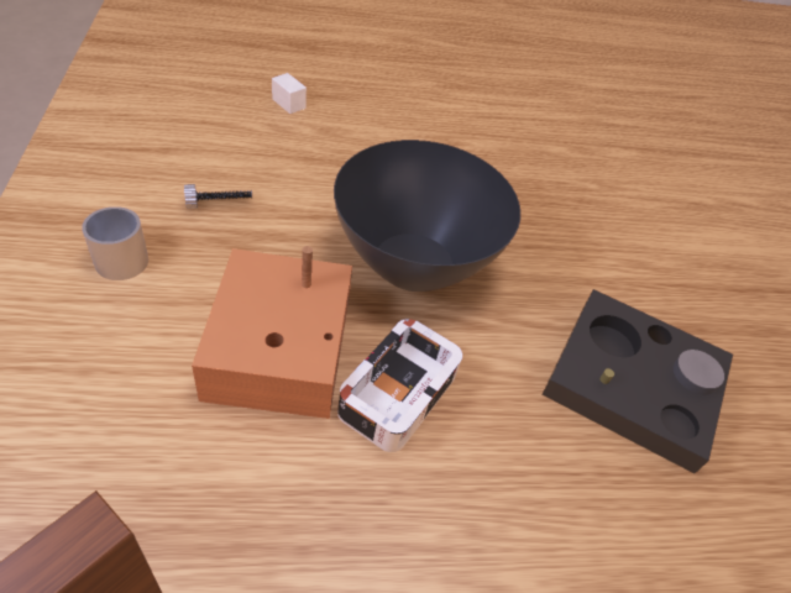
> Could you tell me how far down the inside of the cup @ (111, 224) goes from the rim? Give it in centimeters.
4.2cm
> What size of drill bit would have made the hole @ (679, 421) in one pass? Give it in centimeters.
3.1cm
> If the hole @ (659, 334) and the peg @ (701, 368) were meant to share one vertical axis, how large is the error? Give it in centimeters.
4.6cm
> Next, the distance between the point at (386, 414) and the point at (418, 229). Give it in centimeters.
21.8cm
